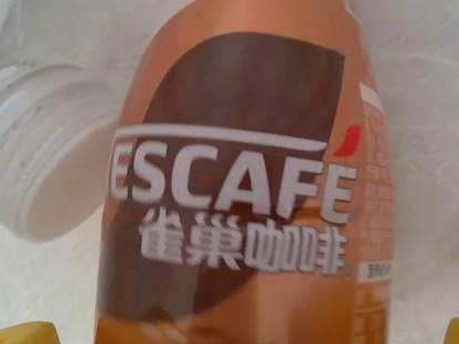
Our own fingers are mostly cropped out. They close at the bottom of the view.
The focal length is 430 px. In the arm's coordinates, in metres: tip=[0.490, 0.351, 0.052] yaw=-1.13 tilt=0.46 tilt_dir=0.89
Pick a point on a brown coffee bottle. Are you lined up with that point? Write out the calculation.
Brown coffee bottle: pixel (237, 244)
Spot straight below the gripper: (250, 342)
Offset right in the image ≈ 0.003 m
Offset up in the image ≈ 0.026 m
Image right, in the arm's axes = (cos(yaw), sin(yaw)) = (cos(-1.13), sin(-1.13)) = (0.427, -0.904)
Image up, in the arm's axes = (-sin(yaw), cos(yaw)) = (0.904, 0.427)
Move = offset right · image right + offset up · image up = 0.003 · (0.427, -0.904) + 0.026 · (0.904, 0.427) = (0.025, 0.008) m
Target = tip + move = (0.490, 0.351) + (0.025, 0.008) = (0.515, 0.359) m
Length of the move = √(0.025² + 0.008²) = 0.026 m
Lined up (within 0.02 m)? 0.026 ≥ 0.02, so no
